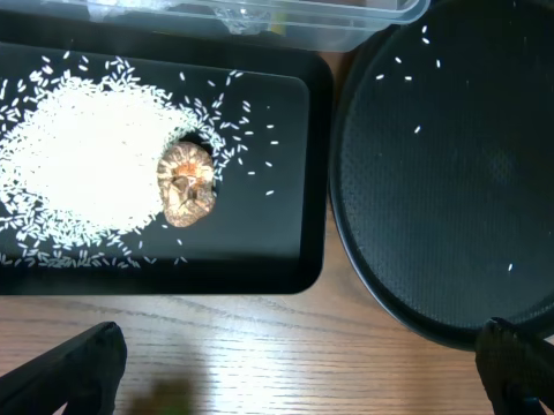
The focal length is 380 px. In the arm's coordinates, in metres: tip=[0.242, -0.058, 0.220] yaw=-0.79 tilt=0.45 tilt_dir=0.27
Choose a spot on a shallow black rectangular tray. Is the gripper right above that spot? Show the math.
Shallow black rectangular tray: at (254, 246)
Where the gripper would land: (238, 228)
Offset right in the image ~ 0.014 m
Offset up in the image ~ -0.015 m
Image right, in the arm's axes = (cos(yaw), sin(yaw)) = (cos(-0.79), sin(-0.79)) = (0.704, -0.710)
Image up, in the arm's axes = (-sin(yaw), cos(yaw)) = (0.710, 0.704)
Move = offset right * image right + offset up * image up = 0.014 * (0.704, -0.710) + (-0.015) * (0.710, 0.704) = (-0.001, -0.020) m
Goal = tip + move = (0.242, -0.058) + (-0.001, -0.020) = (0.241, -0.078) m
Distance to move = sqrt((-0.001)**2 + (-0.020)**2) = 0.02002 m
Lined up (within 0.02 m)? 0.02002 >= 0.02, so no
